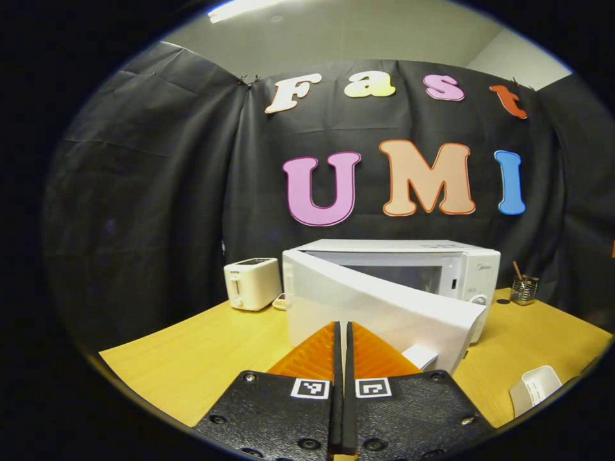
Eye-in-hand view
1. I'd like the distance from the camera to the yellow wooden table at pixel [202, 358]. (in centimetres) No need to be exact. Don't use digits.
Thirty centimetres.
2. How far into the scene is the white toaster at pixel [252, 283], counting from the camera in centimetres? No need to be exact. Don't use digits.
Fifty-eight centimetres.
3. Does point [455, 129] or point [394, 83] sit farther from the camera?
Point [394, 83].
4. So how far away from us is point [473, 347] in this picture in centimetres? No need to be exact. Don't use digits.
Twenty-five centimetres.
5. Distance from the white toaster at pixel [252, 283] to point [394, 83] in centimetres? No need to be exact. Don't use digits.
One hundred four centimetres.
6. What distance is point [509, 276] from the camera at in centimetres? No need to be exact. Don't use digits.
Forty-eight centimetres.
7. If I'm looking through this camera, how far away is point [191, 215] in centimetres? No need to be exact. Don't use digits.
Seventy-two centimetres.
